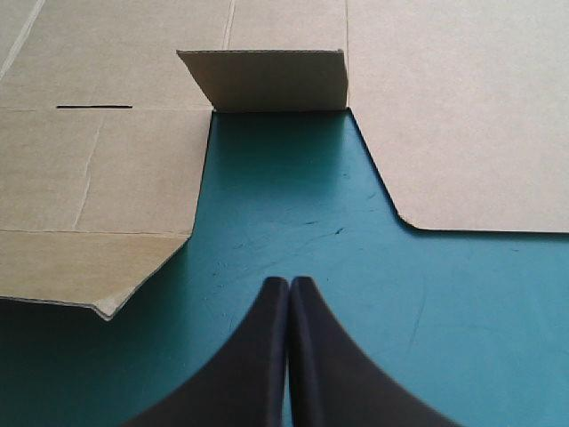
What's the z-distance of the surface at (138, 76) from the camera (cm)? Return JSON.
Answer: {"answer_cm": 34.2}
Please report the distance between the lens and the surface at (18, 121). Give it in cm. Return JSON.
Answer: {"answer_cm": 32.4}
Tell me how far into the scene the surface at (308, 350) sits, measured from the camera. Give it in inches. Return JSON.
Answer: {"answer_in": 3.2}
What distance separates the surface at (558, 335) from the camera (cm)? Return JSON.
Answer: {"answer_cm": 23.3}
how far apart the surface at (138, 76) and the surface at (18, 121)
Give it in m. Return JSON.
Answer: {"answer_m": 0.091}
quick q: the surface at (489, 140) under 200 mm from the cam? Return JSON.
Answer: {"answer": false}
